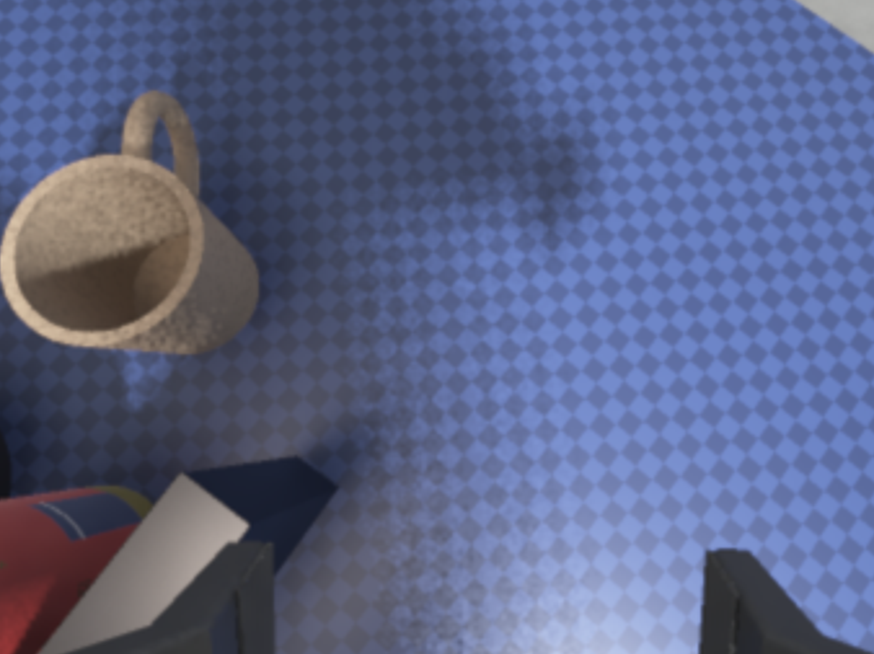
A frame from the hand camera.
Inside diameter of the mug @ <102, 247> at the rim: 6 centimeters
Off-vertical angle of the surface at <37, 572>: 0 deg
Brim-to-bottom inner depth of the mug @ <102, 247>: 7 centimeters
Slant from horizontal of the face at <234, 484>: 90 deg
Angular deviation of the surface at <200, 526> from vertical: 90 deg
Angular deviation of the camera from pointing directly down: 10 deg
